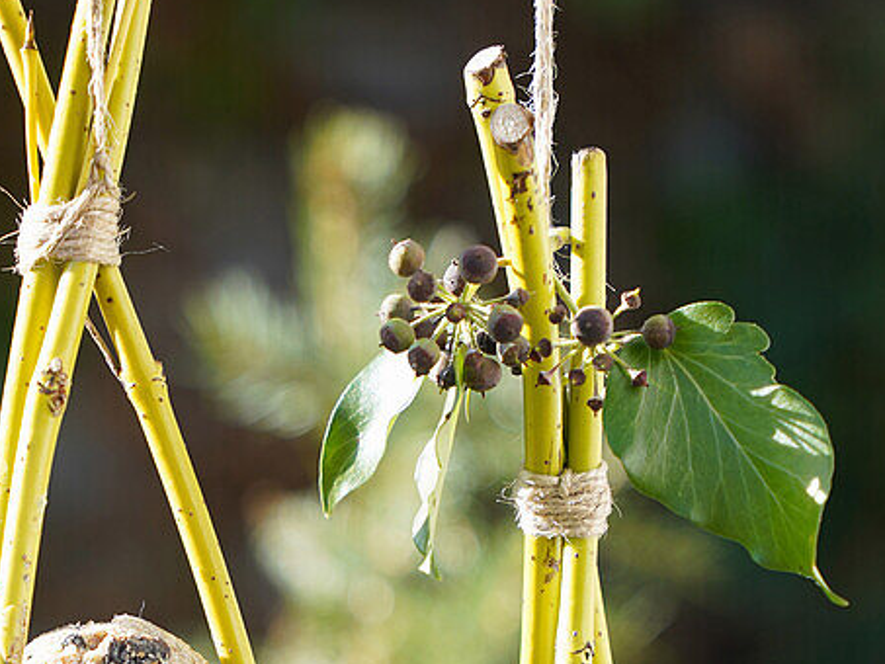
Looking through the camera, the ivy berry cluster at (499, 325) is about 707 millimetres away.
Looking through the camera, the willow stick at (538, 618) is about 737 millimetres away.
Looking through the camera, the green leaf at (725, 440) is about 738 millimetres away.
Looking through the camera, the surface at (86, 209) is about 731 millimetres away.
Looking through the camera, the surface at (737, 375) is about 735 millimetres away.
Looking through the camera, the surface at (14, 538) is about 711 millimetres away.
